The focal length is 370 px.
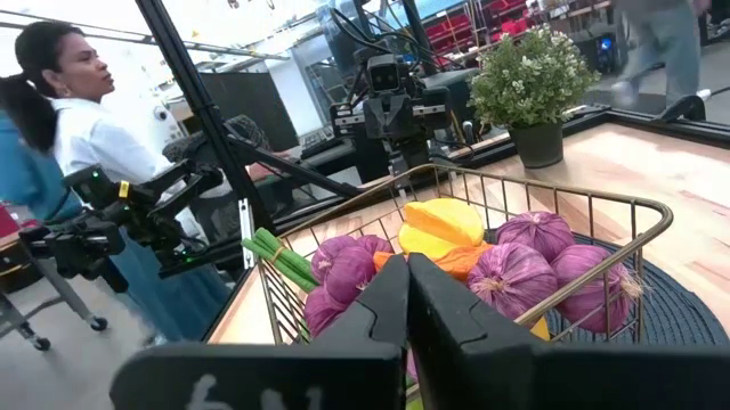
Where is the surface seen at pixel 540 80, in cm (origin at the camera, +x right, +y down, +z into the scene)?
(27.5, -20.2, 58.6)

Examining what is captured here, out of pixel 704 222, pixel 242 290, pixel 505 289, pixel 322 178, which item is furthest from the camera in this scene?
pixel 322 178

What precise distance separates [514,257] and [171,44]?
2.548 feet

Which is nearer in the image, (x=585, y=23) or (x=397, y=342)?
(x=397, y=342)

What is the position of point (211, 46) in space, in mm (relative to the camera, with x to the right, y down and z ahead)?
(-1725, -1782, 4077)

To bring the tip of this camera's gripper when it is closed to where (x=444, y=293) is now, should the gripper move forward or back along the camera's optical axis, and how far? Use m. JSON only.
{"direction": "back", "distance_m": 0.031}

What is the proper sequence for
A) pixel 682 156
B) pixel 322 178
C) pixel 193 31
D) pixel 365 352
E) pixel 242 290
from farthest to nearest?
pixel 193 31 → pixel 322 178 → pixel 242 290 → pixel 682 156 → pixel 365 352

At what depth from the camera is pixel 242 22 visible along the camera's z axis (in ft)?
13.399

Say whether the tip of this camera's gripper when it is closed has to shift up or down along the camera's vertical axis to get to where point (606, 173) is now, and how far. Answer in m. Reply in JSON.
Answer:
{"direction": "up", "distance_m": 0.066}

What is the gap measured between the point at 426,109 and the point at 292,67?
4.022m

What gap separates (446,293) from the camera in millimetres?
78

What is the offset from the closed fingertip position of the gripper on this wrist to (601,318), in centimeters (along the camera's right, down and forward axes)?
(12.7, 4.7, 10.7)

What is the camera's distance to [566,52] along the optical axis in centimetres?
58.3

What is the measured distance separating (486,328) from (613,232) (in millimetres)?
387

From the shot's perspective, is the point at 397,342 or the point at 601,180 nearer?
the point at 397,342

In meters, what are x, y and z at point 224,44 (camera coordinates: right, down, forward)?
(-1.598, -1.809, 4.110)

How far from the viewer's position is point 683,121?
564 mm

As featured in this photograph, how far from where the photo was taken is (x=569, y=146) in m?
0.665

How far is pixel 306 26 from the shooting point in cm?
419.9

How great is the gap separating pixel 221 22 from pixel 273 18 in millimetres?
560

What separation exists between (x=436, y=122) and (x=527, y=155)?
185mm

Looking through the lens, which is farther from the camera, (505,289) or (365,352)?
(505,289)

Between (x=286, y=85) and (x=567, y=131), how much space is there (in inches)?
155.83

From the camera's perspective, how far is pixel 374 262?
0.343 meters

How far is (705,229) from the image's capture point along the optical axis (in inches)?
13.49

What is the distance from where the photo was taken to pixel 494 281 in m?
0.219

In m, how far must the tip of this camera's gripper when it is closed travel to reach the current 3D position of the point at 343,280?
0.223
